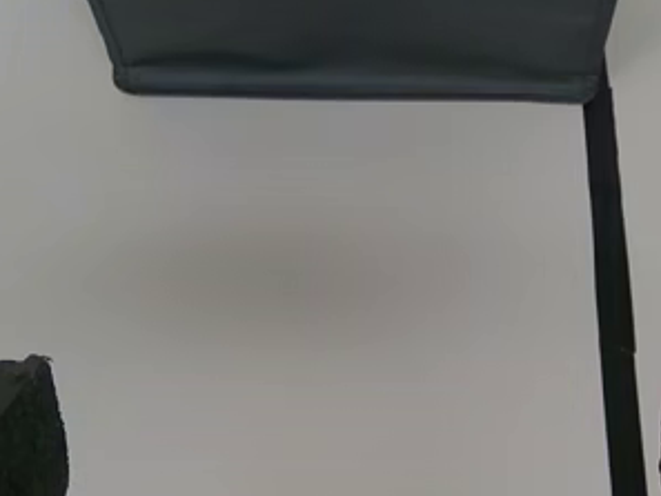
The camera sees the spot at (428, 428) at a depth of 442 millimetres.
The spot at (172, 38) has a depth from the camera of 535 millimetres.
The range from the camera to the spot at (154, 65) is 556 millimetres.
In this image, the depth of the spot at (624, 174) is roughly 507 millimetres.
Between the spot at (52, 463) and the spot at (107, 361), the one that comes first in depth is the spot at (52, 463).
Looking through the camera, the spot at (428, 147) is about 528 millimetres away.
